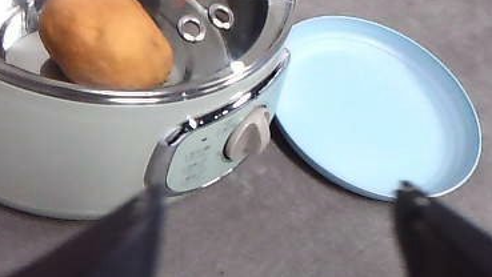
Decreasing the gripper's distance from the light-blue plate at (378, 105) requires a lateral move to the right.
Side of the orange-brown potato the gripper is on (as seen in the image): right
the depth move for the light-blue plate at (378, 105) to reach the orange-brown potato, relative to the camera, is closer
Toward the light-blue plate at (378, 105), the orange-brown potato must move in the image in this vertical direction: down.
